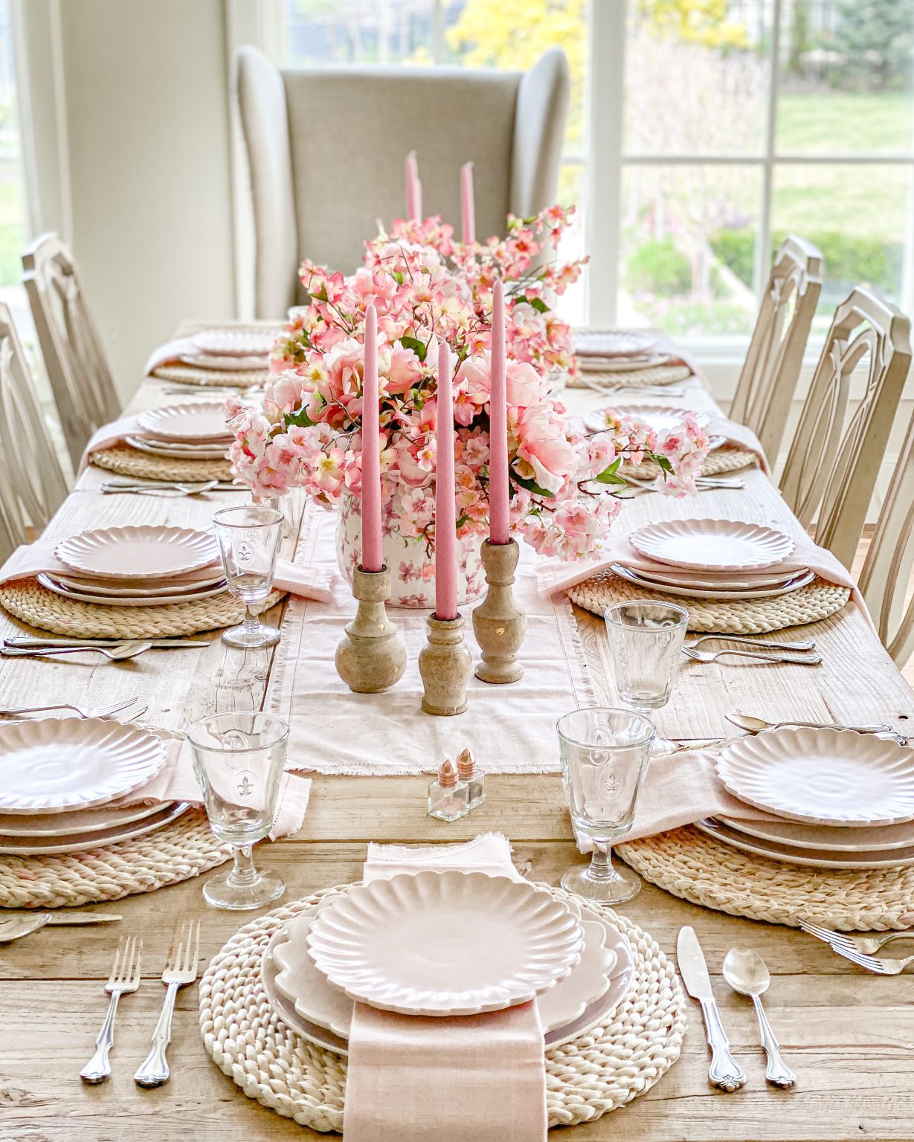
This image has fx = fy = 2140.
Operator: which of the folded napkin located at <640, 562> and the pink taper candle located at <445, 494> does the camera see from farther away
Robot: The folded napkin.
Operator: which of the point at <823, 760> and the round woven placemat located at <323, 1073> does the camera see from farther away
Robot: The point at <823, 760>.
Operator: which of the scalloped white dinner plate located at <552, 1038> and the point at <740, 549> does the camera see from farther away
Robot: The point at <740, 549>.
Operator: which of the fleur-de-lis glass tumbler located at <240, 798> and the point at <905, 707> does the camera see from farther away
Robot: The point at <905, 707>.
